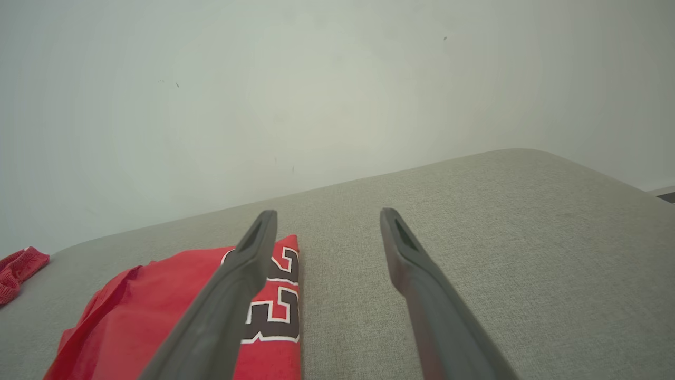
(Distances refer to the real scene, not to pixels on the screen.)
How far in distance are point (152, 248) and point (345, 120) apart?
450 mm

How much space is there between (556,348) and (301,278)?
0.210m

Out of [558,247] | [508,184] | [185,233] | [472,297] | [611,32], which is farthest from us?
[611,32]

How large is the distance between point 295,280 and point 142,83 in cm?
61.0

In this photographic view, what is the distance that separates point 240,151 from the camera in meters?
0.614

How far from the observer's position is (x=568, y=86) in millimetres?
548

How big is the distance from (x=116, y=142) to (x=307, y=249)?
623mm

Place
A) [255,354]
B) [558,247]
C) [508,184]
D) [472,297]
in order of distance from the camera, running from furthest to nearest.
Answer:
1. [508,184]
2. [558,247]
3. [472,297]
4. [255,354]

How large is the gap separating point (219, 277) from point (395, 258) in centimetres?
5.6

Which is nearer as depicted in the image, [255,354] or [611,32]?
[255,354]

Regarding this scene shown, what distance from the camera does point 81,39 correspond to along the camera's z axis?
1.668 feet

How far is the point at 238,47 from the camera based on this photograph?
1.707 feet

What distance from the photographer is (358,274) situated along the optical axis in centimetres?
25.3

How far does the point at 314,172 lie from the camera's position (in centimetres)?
63.8

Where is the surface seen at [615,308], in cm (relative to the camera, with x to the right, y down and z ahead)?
(19.9, 7.2, 17.4)

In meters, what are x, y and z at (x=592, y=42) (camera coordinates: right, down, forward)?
(0.538, -0.354, 0.508)

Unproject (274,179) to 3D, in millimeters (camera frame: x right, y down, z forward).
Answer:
(-164, -75, 645)

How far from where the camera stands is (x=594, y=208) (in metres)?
0.267

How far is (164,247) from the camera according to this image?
39.0 cm

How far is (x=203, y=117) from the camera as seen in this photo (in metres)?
0.579

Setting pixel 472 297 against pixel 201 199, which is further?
pixel 201 199

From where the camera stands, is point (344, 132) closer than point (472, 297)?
No

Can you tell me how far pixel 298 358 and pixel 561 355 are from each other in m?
0.176
